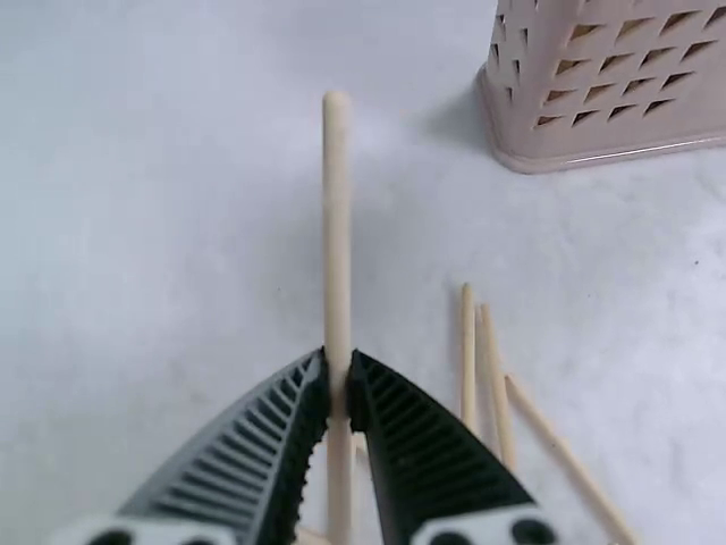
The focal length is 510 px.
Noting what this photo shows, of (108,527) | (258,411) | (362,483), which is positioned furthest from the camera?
(362,483)

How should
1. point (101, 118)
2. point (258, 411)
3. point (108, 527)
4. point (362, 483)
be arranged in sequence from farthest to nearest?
1. point (101, 118)
2. point (362, 483)
3. point (258, 411)
4. point (108, 527)

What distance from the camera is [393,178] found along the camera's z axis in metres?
0.218

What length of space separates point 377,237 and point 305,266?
1.24 inches

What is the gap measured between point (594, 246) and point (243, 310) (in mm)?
142

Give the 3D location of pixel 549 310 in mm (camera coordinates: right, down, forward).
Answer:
(76, 17, 198)

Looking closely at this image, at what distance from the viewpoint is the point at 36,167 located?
9.54 inches

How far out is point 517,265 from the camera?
204mm

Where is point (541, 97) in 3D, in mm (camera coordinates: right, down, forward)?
(69, -61, 188)

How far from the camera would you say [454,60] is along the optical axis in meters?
0.240

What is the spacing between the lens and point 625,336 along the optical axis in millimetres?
194

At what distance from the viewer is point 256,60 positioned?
0.833ft

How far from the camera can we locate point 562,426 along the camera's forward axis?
0.187 m

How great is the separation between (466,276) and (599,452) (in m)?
0.078

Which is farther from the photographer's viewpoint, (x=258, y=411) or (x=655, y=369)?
(x=655, y=369)

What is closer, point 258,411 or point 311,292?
point 258,411

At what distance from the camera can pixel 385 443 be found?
100 millimetres

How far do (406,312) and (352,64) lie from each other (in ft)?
0.410

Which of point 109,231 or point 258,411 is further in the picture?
point 109,231

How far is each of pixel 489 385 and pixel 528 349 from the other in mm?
20

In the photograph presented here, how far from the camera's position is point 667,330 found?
0.194 m

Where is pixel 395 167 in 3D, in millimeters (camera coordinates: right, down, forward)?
(18, -42, 220)

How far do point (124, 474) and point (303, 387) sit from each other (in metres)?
0.115
